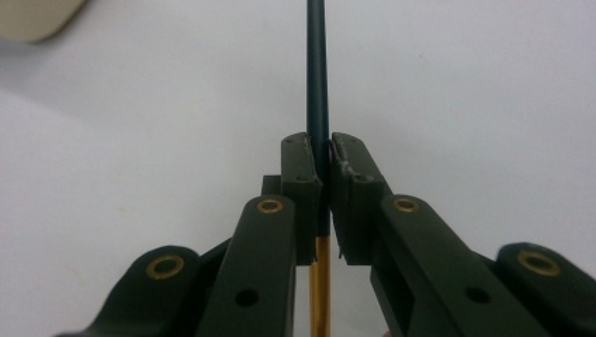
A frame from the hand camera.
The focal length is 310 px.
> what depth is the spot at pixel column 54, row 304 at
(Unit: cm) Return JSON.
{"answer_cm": 13}
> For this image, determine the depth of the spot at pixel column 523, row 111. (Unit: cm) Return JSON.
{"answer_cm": 17}
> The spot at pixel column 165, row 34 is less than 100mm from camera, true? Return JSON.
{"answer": false}
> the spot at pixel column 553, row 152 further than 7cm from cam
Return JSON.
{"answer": true}
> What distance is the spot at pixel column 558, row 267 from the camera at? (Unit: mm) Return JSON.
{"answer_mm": 58}
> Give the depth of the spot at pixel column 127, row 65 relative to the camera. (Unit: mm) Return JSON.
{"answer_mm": 175}
